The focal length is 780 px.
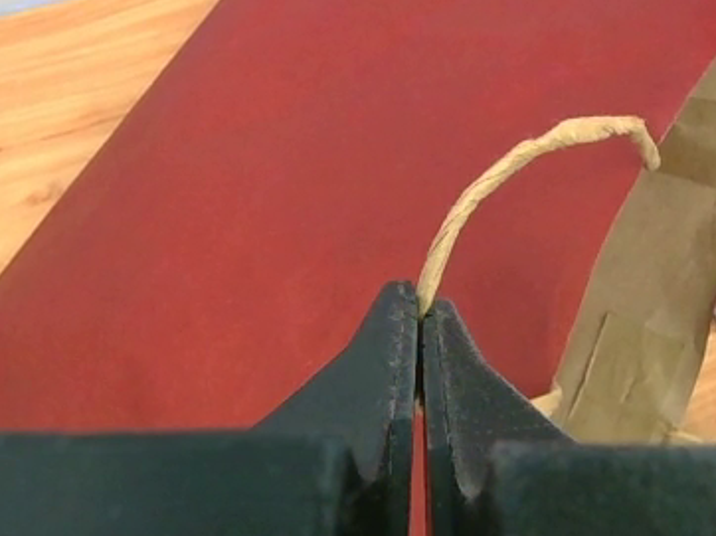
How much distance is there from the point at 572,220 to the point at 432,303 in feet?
0.255

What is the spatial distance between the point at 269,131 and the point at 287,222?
45 millimetres

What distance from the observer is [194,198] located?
27.2cm

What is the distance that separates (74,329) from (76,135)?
0.847 feet

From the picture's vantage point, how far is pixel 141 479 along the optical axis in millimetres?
35

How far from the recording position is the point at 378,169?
0.251 metres

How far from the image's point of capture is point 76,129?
0.480 metres

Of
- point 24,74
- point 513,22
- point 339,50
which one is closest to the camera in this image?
point 513,22

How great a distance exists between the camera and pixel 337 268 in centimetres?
23.4

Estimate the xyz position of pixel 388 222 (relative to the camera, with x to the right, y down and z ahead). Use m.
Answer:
(0.010, -0.014, 0.237)

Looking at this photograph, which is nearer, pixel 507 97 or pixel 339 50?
pixel 507 97

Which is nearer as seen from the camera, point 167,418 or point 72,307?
point 167,418

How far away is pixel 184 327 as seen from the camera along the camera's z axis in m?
0.243

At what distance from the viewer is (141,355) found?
24.3cm

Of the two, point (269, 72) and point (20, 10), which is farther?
point (20, 10)

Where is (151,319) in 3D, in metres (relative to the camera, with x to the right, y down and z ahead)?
(-0.064, 0.016, 0.249)

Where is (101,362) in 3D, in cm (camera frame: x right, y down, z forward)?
(-7.8, 2.9, 24.6)

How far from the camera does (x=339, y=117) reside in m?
0.271

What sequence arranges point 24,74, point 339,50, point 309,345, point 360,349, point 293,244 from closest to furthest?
point 360,349
point 309,345
point 293,244
point 339,50
point 24,74

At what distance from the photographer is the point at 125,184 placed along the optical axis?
0.289 meters

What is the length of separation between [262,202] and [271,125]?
0.036 meters

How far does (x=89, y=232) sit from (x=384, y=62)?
0.121m
